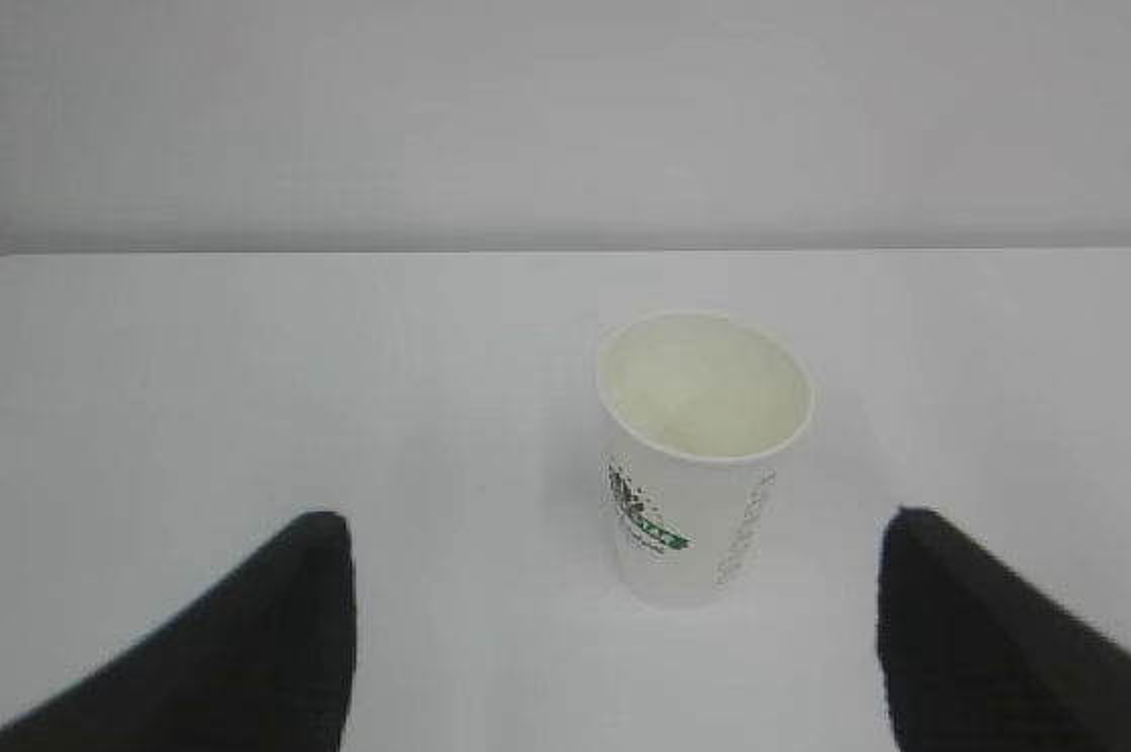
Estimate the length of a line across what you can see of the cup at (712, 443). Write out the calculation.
Physical size ≈ 12.1 cm
Edges: (696, 312), (729, 583)
Size in the image = √((729 − 696)² + (583 − 312)²) = 273 px
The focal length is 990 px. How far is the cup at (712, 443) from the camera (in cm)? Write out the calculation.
Depth = focal length × physical size ÷ size in the image = 990 × 12.1 ÷ 273 = 43.9 cm
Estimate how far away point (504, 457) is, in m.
0.509
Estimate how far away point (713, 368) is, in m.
0.434
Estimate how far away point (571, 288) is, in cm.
62.0
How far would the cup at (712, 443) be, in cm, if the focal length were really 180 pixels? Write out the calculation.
Depth = focal length × physical size ÷ size in the image = 180 × 12.1 ÷ 273 = 8.0 cm
